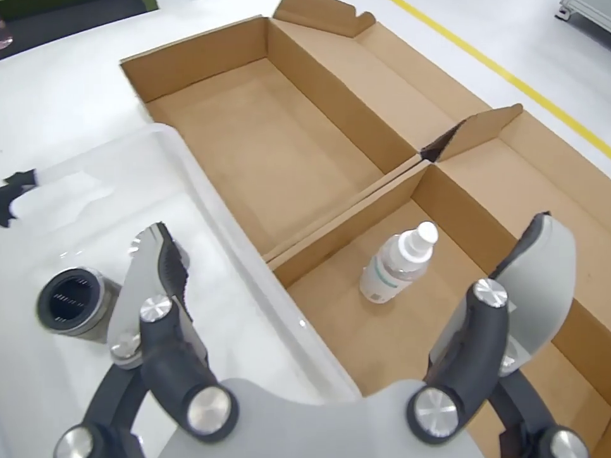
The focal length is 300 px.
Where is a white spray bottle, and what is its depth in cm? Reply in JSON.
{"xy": [397, 262], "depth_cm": 22.7}
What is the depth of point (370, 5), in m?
1.81
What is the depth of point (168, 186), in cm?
32.4
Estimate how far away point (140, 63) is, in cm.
37.0
